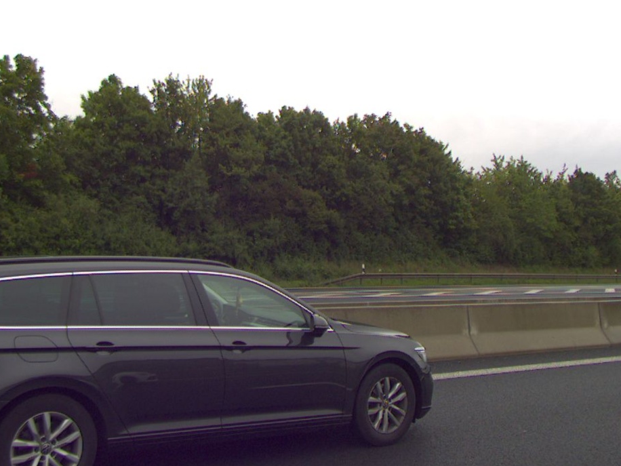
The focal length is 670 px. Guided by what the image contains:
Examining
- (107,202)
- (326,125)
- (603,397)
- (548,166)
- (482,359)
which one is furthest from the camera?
(548,166)

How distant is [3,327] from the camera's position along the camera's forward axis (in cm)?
375

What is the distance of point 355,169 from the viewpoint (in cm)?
5314

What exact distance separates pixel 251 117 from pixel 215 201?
9.35 m

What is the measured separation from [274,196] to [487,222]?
2678cm

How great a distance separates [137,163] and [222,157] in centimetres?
782

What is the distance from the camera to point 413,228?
2195 inches

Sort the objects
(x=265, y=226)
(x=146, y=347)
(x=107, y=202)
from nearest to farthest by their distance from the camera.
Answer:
1. (x=146, y=347)
2. (x=107, y=202)
3. (x=265, y=226)

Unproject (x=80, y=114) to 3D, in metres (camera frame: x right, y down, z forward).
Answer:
(-14.34, -7.11, 40.29)

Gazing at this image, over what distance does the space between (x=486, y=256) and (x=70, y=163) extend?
38684 mm

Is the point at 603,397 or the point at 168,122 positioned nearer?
the point at 603,397

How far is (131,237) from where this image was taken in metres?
36.7

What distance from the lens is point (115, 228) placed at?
3605 cm

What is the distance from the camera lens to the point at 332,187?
48859 mm

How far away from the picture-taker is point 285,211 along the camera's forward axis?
44.9 meters

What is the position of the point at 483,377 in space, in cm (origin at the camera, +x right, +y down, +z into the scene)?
(212, 174, 864)

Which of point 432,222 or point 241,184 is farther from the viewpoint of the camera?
point 432,222

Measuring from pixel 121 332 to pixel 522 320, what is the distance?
9.05m

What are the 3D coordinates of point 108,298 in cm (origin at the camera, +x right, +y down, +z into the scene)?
(-133, 42, 425)

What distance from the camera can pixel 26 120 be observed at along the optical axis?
35.4 meters

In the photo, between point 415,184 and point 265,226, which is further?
point 415,184

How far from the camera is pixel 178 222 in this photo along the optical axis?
39123mm

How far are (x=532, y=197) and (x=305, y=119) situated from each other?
25624 mm
